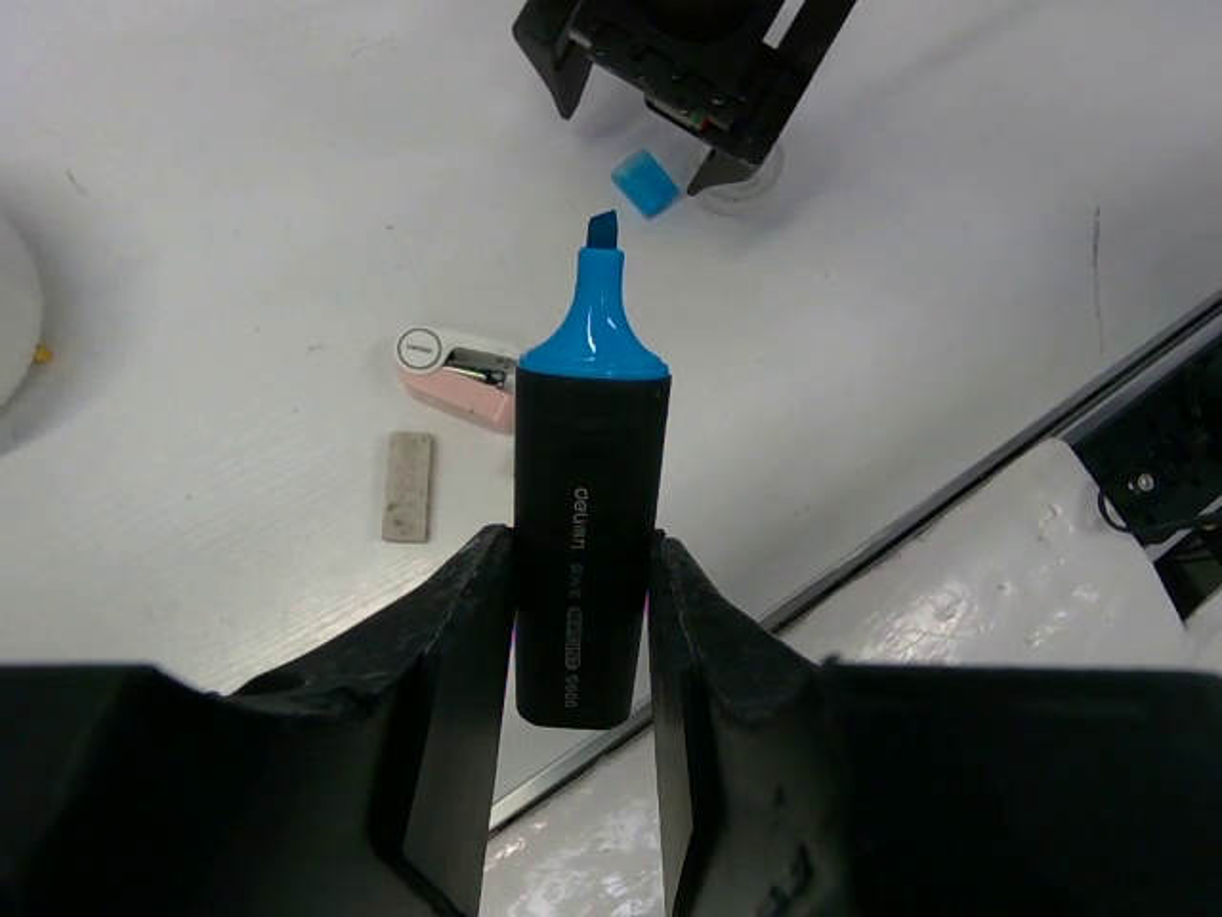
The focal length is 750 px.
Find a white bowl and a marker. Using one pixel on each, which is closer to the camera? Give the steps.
White bowl: pixel (20, 276), depth ≈ 33.1 cm
Marker: pixel (592, 386), depth ≈ 12.9 cm
Compare the depths: 12.9 < 33.1
Answer: marker
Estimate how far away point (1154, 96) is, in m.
0.494
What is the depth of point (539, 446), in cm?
13.4
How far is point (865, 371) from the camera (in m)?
0.422
